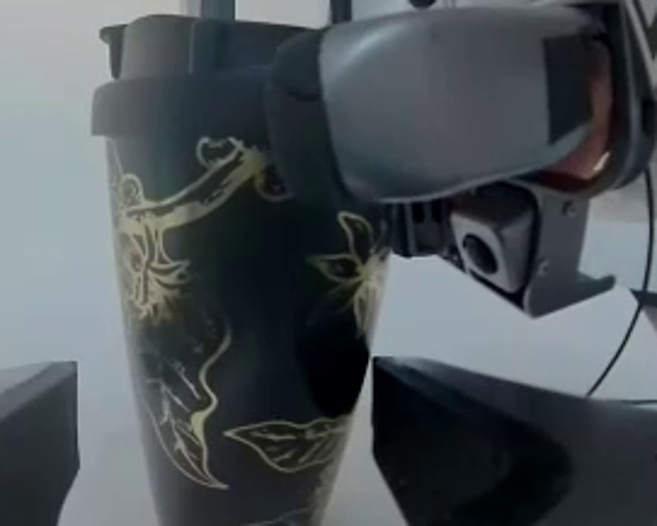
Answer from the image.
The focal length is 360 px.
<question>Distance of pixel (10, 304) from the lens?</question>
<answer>58.1cm</answer>
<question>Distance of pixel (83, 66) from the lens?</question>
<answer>59.0cm</answer>
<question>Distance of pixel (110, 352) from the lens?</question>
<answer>84.8cm</answer>
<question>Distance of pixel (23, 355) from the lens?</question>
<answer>62.5cm</answer>
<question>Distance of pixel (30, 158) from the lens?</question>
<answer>54.5cm</answer>
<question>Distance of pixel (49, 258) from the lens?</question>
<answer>64.0cm</answer>
